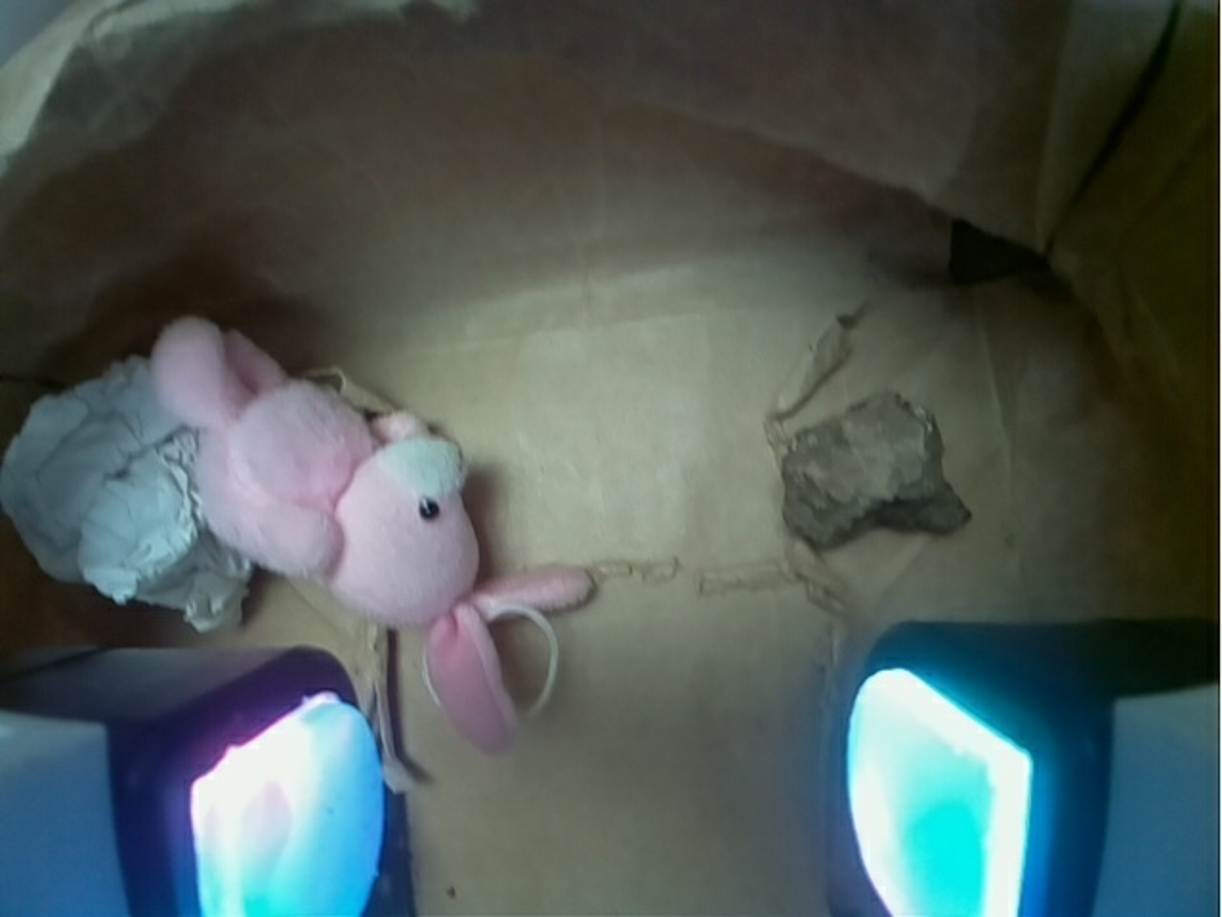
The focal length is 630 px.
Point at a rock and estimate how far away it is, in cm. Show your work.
Pixel: (863, 469)
Opposite edges: (782, 479), (940, 459)
Apparent size = sqrt((940 - 782)^2 + (479 - 459)^2) = 159 px
True size ≈ 3.0 cm
Depth = focal length * true size / apparent size = 630 * 3.0 / 159 = 11.9 cm
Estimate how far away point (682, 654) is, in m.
0.149
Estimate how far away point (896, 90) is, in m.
0.086
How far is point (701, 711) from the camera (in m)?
0.147
